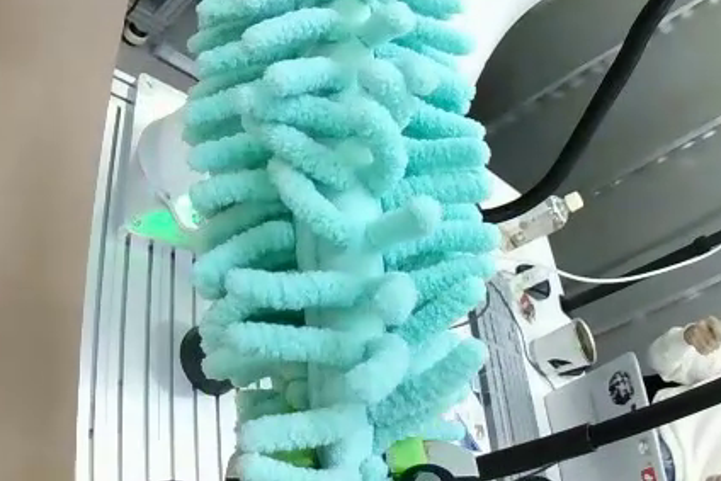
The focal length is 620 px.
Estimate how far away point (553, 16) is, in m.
2.68
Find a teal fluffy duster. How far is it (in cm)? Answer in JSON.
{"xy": [346, 240], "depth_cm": 11.2}
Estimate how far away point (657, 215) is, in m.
2.35
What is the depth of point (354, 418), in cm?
10.7
